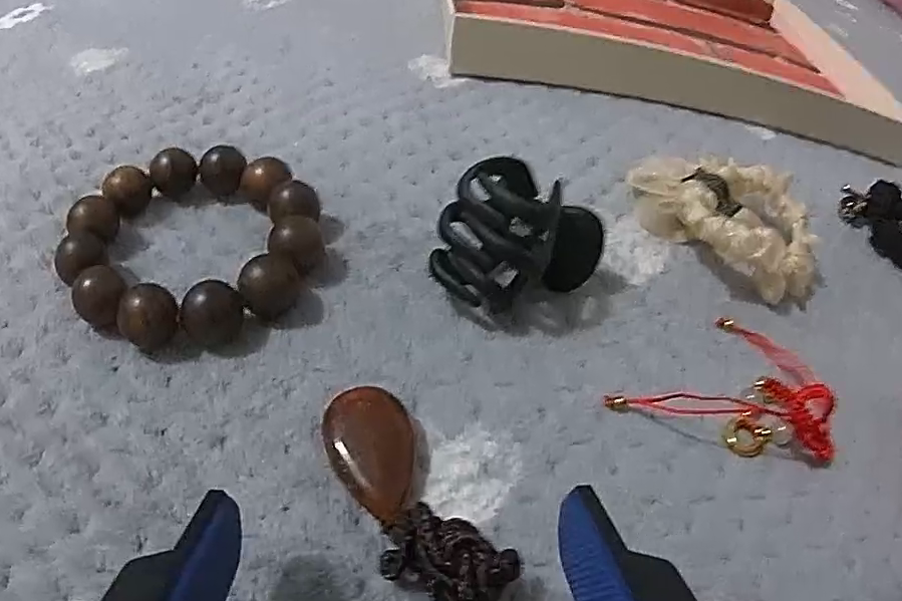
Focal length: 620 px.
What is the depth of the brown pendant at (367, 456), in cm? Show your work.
True span ≈ 2.2 cm
Edges: (336, 473), (415, 433)
Span in the image = √((415 − 336)² + (473 − 433)²) = 89 px
Distance = focal length × true span ÷ span in the image = 620 × 2.2 ÷ 89 = 15.3 cm
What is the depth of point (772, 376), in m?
0.183
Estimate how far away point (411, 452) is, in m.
0.154
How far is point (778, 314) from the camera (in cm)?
20.3
